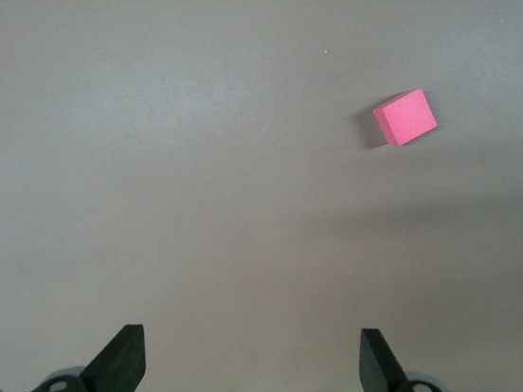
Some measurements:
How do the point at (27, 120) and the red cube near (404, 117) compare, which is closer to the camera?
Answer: red cube near (404, 117)
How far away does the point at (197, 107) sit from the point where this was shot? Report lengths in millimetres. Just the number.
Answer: 588
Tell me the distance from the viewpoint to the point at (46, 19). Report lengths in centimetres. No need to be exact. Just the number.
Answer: 58
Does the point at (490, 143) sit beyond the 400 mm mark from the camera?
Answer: yep
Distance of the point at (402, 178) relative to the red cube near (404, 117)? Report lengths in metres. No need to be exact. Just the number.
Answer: 0.11
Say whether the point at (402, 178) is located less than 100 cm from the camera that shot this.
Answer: yep
